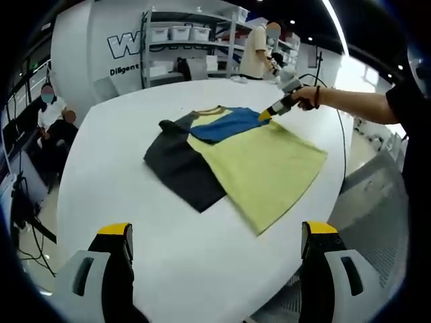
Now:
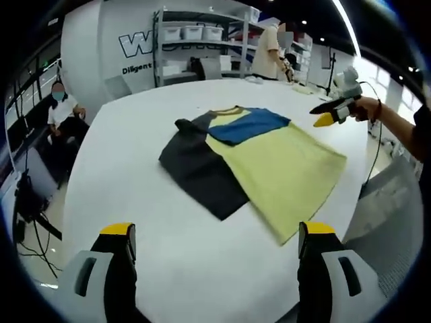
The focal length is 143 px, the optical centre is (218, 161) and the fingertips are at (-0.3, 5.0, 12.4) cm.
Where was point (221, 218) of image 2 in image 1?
[200, 211]
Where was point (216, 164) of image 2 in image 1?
[196, 161]
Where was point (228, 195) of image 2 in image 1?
[207, 190]
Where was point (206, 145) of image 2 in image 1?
[187, 144]
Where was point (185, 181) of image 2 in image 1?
[168, 178]
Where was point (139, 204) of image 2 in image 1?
[126, 203]
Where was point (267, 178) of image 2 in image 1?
[244, 173]
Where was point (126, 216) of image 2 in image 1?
[115, 216]
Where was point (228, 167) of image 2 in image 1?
[207, 164]
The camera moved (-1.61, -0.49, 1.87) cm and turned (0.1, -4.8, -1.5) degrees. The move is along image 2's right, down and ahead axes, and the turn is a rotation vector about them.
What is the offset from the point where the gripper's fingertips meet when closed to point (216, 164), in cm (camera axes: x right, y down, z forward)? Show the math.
In image 1: (196, 161)
Lens distortion: small
With the camera's turn undone = (196, 161) rotated by (-0.1, 4.8, 1.5) degrees = (208, 161)
Parallax in x = 208 - 216 = -8 px, too small to triangulate
Depth by eye: about 27.4 cm
Right of the camera = (x - centre x) * depth / focal length = (216 - 218) * 27.4 / 143 = -0.4 cm
Down from the camera = (y - centre y) * depth / focal length = (164 - 161) * 27.4 / 143 = 0.6 cm
From the fingertips = (right, down, depth) - fingertips = (-0.4, 0.6, 27.4) - (-0.3, 5.0, 12.4) = (-0.1, -4.4, 15.0) cm
Between the fingers? no
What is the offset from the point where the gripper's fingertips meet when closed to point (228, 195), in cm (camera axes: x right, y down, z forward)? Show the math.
In image 1: (207, 190)
Lens distortion: small
With the camera's turn undone = (207, 190) rotated by (-0.1, 4.8, 1.5) degrees = (218, 190)
Parallax in x = 218 - 228 = -10 px
Pixels from centre = 218 - 218 = 0 px
Depth = (focal length * move right - pixels from centre * move ahead) / parallax = (143 * (-1.61) - 0 * 1.87) / (-10) = (-230.23 - 0) / (-10) = -230.23 / (-10) = 23.0 cm
Right of the camera = (x - centre x) * depth / focal length = (228 - 218) * 23.0 / 143 = 1.6 cm
Down from the camera = (y - centre y) * depth / focal length = (195 - 161) * 23.0 / 143 = 5.5 cm
From the fingertips = (right, down, depth) - fingertips = (1.6, 5.5, 23.0) - (-0.3, 5.0, 12.4) = (1.9, 0.5, 10.6) cm
Between the fingers? no
